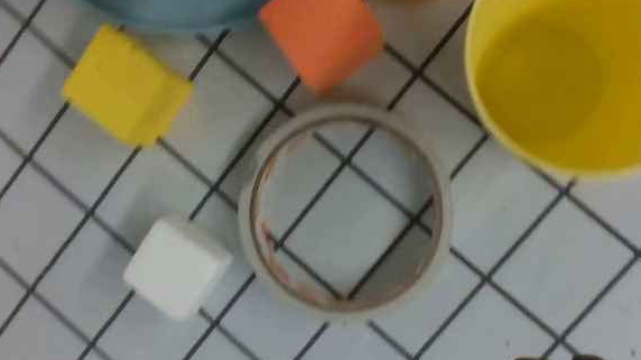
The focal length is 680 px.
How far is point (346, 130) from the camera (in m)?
0.302
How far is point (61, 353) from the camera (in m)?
0.333
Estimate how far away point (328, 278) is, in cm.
31.3
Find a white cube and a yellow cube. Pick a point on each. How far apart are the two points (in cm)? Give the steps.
White cube: pixel (175, 267), depth ≈ 29.9 cm
Yellow cube: pixel (128, 84), depth ≈ 29.1 cm
Offset across the image ≈ 8.0 cm
Depth offset = 29.9 − 29.1 = 0.8 cm
Total distance = √(offset across the image² + depth offset²) = √(8.0² + 0.8²) = 8.0 cm
